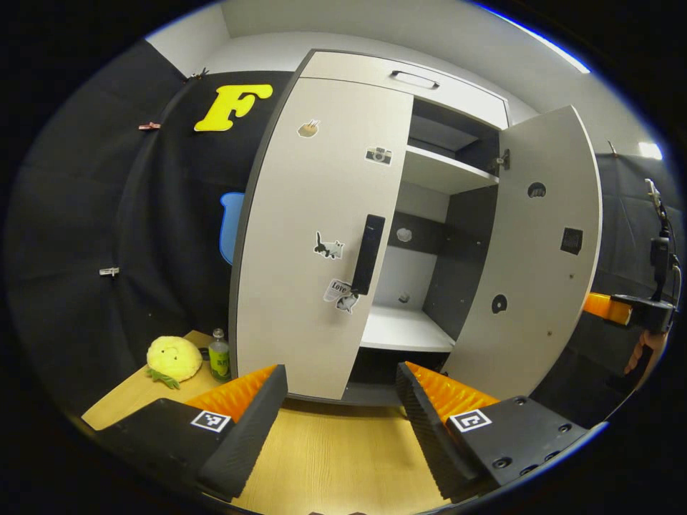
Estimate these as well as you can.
In this image, the depth of pixel 361,141 is roughly 37.9 centimetres.
Depth comparison of pixel 408,283 and pixel 388,106: the farther is pixel 408,283.
The distance between the lens and pixel 363,196 is 39.3 centimetres.
Pixel 203,330 appears at a camera distance of 83.1 centimetres.
The distance between the camera and pixel 429,256 comes out to 72.5 centimetres.
The photo places pixel 356,123 at a depth of 37.3 centimetres.
